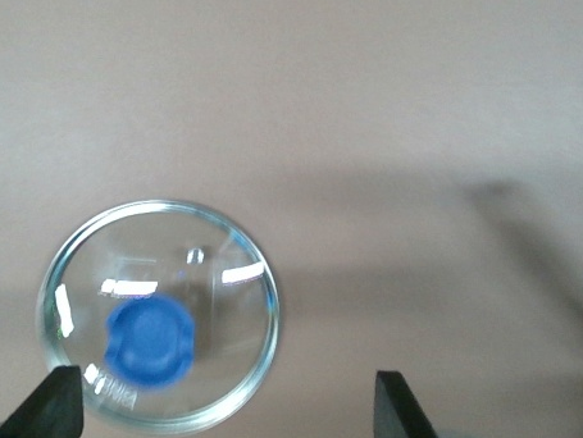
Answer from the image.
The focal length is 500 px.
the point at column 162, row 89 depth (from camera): 34.4 cm.
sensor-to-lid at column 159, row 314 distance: 30.7 cm.
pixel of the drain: Not visible.
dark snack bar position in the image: No dark snack bar visible.
